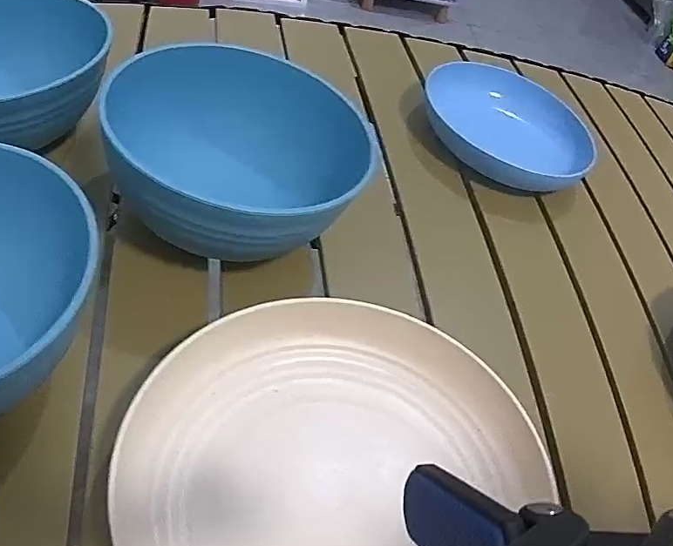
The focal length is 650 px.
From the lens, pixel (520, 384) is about 0.352 metres away.
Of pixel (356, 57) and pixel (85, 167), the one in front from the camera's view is pixel (85, 167).
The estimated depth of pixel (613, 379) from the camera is 0.374 metres.
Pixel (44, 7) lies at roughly 0.394 metres from the camera.
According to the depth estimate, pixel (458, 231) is 0.422 metres from the camera.
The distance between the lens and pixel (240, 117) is 0.397 metres.
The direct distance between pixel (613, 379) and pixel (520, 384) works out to 0.073 metres.
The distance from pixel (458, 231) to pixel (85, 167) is 0.242 metres.
